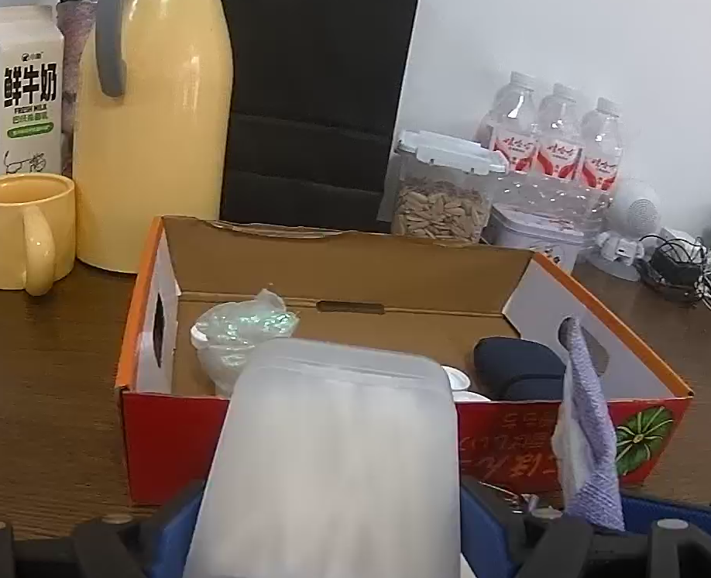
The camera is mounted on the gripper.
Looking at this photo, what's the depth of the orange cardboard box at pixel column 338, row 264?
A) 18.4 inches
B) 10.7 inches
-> A)
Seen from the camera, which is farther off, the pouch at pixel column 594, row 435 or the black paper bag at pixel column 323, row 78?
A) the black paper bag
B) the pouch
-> A)
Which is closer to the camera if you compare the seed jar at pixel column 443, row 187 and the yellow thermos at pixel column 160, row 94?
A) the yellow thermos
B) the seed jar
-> A)
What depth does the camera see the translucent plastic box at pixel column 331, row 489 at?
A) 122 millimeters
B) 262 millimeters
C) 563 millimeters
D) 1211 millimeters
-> A)
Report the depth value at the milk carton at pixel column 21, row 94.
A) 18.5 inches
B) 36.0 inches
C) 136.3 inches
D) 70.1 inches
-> A)
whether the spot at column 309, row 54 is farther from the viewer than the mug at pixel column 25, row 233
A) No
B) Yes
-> B)
